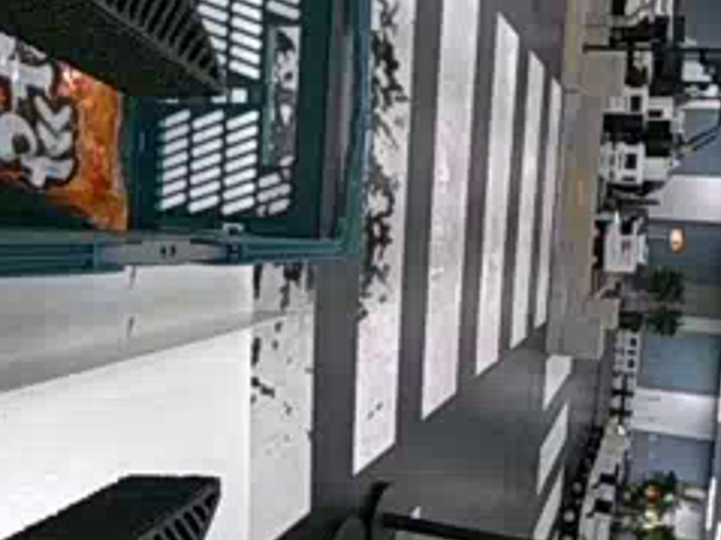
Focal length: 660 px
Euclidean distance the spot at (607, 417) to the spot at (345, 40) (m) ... 14.75
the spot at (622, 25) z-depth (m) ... 6.38
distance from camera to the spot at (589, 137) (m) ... 7.09
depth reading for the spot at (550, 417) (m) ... 7.10
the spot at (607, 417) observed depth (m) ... 13.68
